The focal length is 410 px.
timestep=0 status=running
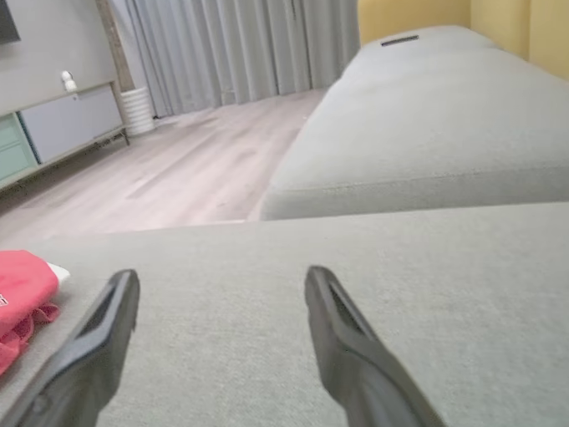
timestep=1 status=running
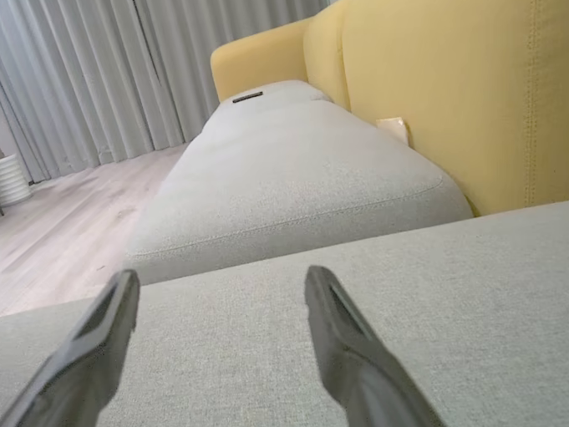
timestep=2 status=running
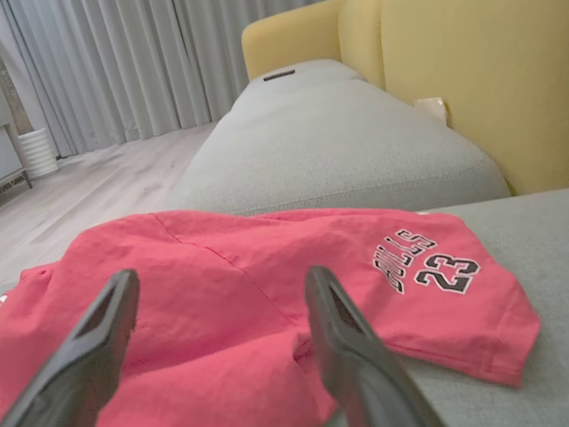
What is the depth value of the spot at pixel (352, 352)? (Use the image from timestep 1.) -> 0.08 m.
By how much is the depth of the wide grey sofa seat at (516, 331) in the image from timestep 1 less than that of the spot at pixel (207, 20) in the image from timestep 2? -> 3.26 m.
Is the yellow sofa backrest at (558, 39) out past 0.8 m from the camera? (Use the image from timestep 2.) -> No.
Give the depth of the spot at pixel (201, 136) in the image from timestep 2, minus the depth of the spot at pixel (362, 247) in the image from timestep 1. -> 2.81 m.
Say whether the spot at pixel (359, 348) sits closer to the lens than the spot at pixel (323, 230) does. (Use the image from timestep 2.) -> Yes.
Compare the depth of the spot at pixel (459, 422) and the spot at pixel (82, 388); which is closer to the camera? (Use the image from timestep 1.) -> The spot at pixel (82, 388).
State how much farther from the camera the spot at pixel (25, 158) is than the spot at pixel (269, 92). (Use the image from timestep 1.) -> 1.56 m.
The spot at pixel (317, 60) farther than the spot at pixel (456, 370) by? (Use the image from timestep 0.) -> 3.49 m.
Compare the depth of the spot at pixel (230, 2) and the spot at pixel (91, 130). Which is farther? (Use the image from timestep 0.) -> The spot at pixel (230, 2).
